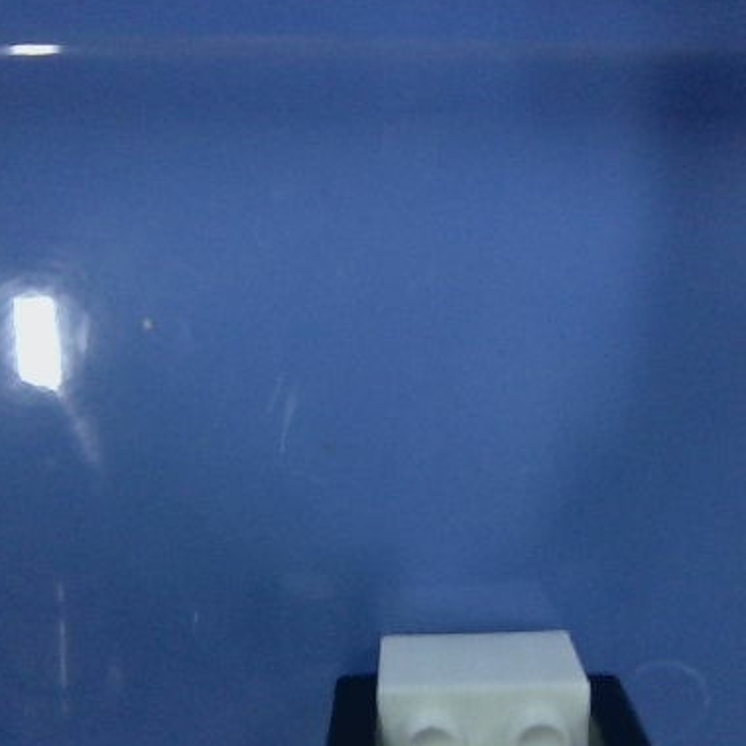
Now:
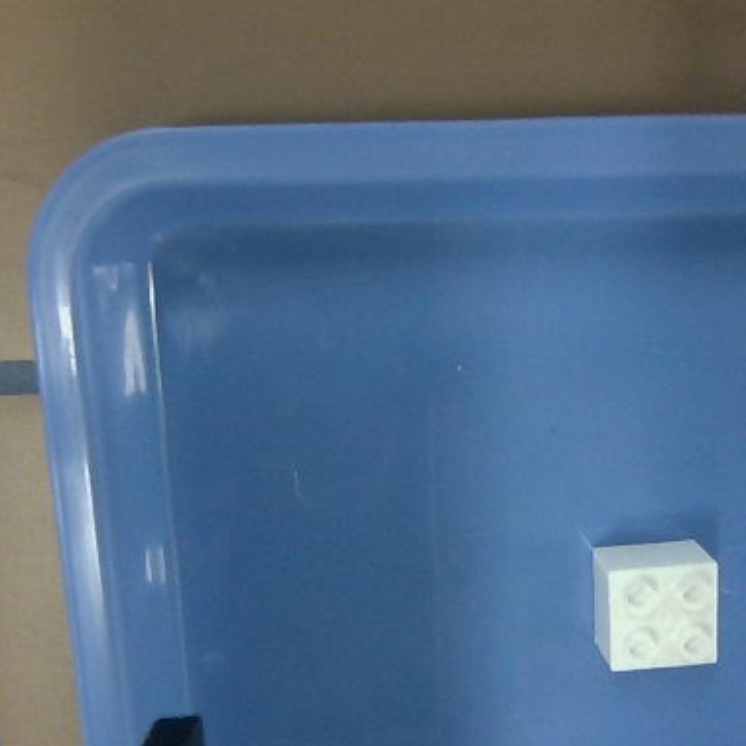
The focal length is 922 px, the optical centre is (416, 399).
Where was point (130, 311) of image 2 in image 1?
out of view
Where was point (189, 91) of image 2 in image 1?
out of view
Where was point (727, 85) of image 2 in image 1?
out of view
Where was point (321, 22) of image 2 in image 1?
out of view
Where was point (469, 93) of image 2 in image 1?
out of view
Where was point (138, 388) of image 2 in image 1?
out of view
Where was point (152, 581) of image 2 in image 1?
out of view
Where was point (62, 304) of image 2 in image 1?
out of view
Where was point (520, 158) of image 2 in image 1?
out of view
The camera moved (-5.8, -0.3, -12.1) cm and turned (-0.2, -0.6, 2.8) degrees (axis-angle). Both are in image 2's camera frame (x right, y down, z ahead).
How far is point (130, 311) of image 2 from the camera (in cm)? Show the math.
In image 1: out of view, so can't triangulate
Depth by eye ≈ 25.1 cm
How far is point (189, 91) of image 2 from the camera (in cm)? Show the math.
In image 1: out of view, so can't triangulate
Depth by eye ≈ 25.4 cm
